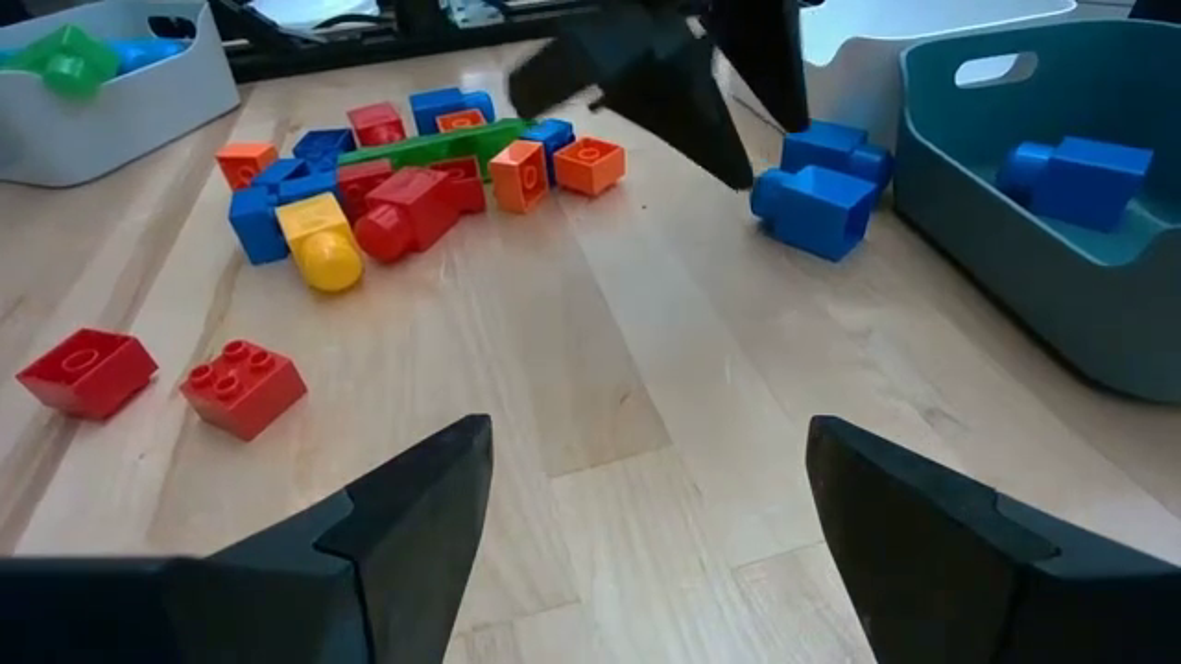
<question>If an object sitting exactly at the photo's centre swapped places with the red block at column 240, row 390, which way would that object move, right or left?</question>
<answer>Left.</answer>
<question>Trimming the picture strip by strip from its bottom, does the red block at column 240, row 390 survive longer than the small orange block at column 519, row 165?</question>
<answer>No.</answer>
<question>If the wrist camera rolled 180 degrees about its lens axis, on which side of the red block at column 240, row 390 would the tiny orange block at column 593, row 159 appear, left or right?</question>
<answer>Left.</answer>
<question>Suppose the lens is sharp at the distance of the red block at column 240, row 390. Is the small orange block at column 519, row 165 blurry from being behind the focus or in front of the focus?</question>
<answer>Behind the focus.</answer>
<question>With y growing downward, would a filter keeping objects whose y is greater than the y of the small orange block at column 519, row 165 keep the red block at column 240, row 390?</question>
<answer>Yes.</answer>
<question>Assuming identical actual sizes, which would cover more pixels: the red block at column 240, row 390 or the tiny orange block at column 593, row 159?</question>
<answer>The red block.</answer>
